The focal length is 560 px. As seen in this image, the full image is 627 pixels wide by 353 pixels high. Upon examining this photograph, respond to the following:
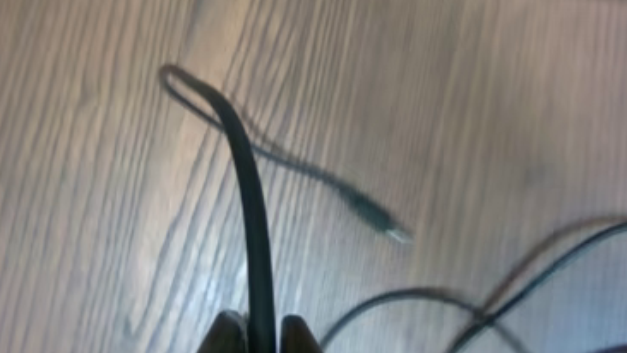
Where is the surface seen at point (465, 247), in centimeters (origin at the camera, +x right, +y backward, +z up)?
(8.9, -33.9, -4.1)

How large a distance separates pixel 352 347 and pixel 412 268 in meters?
0.058

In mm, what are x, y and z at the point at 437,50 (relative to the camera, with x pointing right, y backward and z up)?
(77, -347, 79)

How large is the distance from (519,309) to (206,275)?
186 millimetres

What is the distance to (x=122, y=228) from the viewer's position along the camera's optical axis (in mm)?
346

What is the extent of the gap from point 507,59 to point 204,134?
0.636ft

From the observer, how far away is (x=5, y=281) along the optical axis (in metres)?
0.346

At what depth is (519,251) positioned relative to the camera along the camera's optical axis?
33.8 centimetres

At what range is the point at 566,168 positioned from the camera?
34.0 cm

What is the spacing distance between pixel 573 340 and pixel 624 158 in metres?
0.110

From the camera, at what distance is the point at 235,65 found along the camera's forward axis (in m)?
0.351

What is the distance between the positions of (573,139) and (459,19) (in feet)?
0.324

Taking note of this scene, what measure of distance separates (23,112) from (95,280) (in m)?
0.121

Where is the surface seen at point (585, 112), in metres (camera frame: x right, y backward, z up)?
(0.162, -0.342, 0.039)

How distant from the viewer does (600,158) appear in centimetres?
34.0

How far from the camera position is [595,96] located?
343 mm

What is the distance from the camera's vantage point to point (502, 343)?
33.5cm

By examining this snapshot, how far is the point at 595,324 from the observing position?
33.4cm
